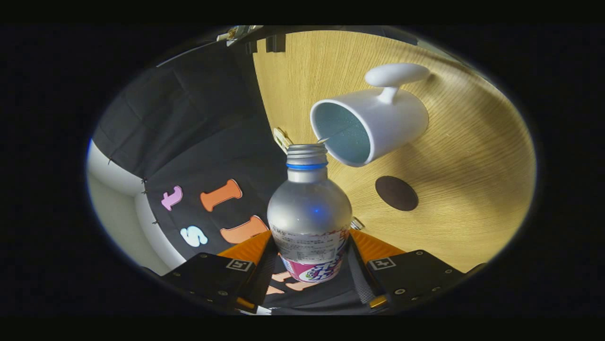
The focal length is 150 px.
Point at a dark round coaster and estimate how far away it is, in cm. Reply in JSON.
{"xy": [395, 192], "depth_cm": 18.9}
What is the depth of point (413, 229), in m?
0.189
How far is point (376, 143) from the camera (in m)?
0.081
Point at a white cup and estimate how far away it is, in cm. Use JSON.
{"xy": [370, 120], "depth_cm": 7.5}
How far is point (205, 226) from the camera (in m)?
0.573
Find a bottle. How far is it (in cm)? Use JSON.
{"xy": [309, 212], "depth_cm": 8.8}
